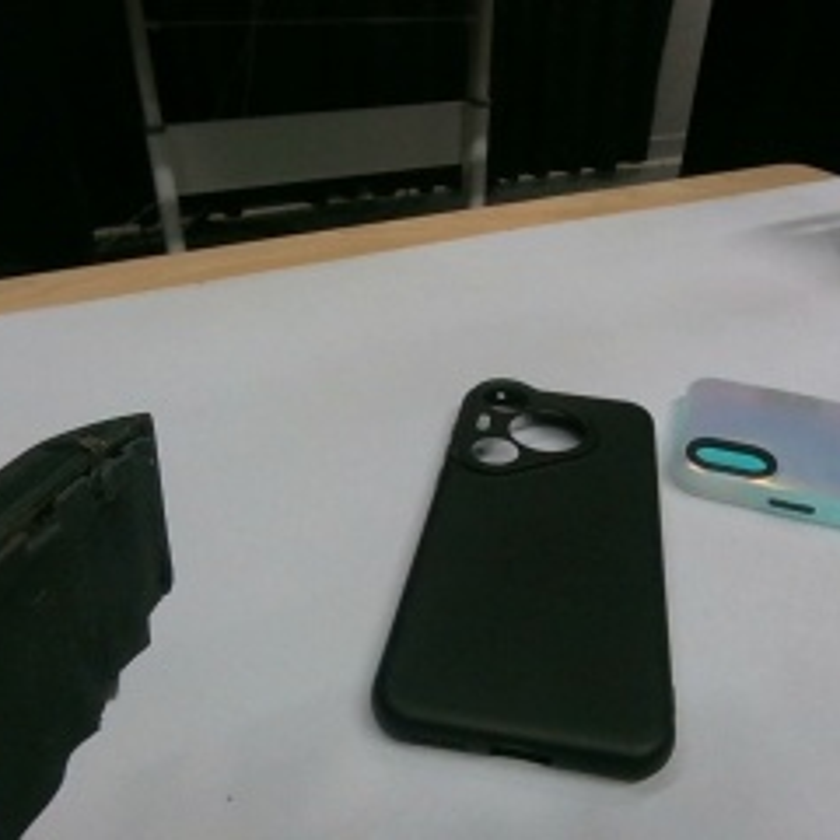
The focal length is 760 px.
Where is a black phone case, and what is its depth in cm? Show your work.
Pixel: (533, 579)
Opposite edges: (418, 553), (663, 596)
Span in pixels = √((663 - 418)² + (596 - 553)²) = 249 px
Actual span ≈ 7.4 cm
Depth = focal length × actual span / span in pixels = 760 × 7.4 / 249 = 22.6 cm
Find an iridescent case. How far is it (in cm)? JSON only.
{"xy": [810, 460], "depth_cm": 28.9}
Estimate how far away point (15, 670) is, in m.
0.06
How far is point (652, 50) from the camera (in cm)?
254.1
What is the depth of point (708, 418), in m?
0.31
